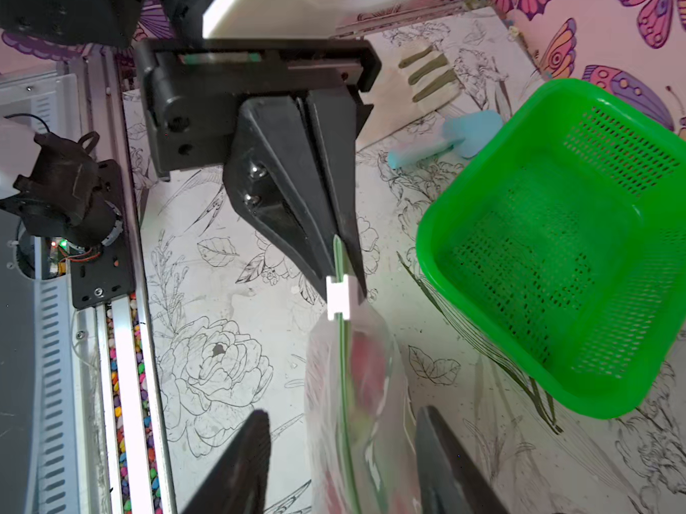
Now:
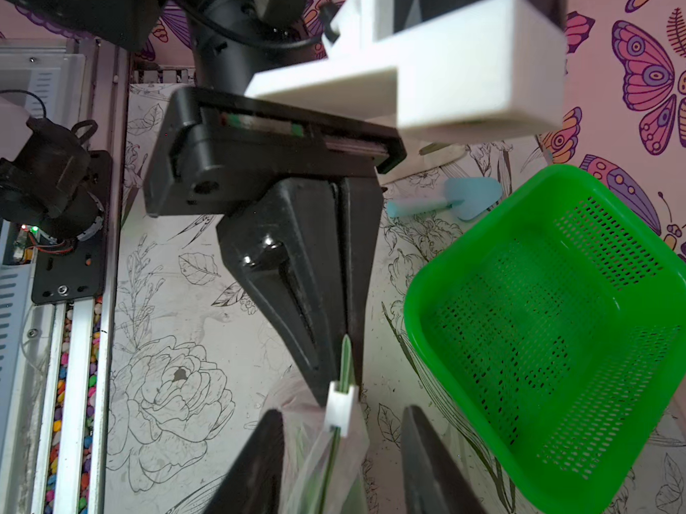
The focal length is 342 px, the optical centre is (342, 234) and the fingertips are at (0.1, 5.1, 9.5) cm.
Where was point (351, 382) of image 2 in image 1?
[347, 273]
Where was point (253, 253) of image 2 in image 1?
[248, 187]
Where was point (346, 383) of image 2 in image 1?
[342, 273]
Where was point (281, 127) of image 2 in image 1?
[238, 57]
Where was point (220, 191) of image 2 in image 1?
[194, 126]
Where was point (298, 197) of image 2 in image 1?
[261, 114]
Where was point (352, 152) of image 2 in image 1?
[317, 69]
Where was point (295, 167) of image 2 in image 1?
[253, 87]
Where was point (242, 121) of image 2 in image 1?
[198, 59]
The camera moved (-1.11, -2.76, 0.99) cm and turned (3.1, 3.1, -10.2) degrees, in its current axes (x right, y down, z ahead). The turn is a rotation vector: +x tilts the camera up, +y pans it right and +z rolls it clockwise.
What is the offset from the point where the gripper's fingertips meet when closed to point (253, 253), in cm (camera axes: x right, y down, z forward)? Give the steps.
Match in image 1: (248, 187)
Lens distortion: small
Without the rotation = (248, 187) rotated by (-3.1, -3.1, 10.2) degrees = (237, 187)
Parallax in y = 187 − 253 = -66 px
Pixels from centre = 187 − 234 = -47 px
Depth = (focal length × move down − pixels from centre × move ahead) ÷ parallax = (342 × (-2.76) − (-47) × 0.99) ÷ (-66) = (-943.92 − (-46.53)) ÷ (-66) = -897.39 ÷ (-66) = 13.6 cm
Right of the camera = (x − centre x) × depth ÷ focal length = (253 − 342) × 13.6 ÷ 342 = -3.5 cm
Down from the camera = (y − centre y) × depth ÷ focal length = (253 − 234) × 13.6 ÷ 342 = 0.8 cm
Offset = (right, down, depth) − fingertips = (-3.5, 0.8, 13.6) − (0.1, 5.1, 9.5) = (-3.6, -4.3, 4.1) cm
Between the fingers? no
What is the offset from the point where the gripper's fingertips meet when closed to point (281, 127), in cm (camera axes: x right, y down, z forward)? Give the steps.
Match in image 1: (238, 57)
Lens distortion: small
Without the rotation = (238, 57) rotated by (-3.1, -3.1, 10.2) degrees = (252, 60)
Parallax in y = 60 − 127 = -67 px
Pixels from centre = 60 − 234 = -174 px
Depth = (focal length × move down − pixels from centre × move ahead) ÷ parallax = (342 × (-2.76) − (-174) × 0.99) ÷ (-67) = (-943.92 − (-172.26)) ÷ (-67) = -771.66 ÷ (-67) = 11.5 cm
Right of the camera ≈ -2.1 cm
Down from the camera ≈ -3.4 cm
Offset = (right, down, depth) − fingertips = (-2.1, -3.4, 11.5) − (0.1, 5.1, 9.5) = (-2.2, -8.5, 2.0) cm
Between the fingers? no
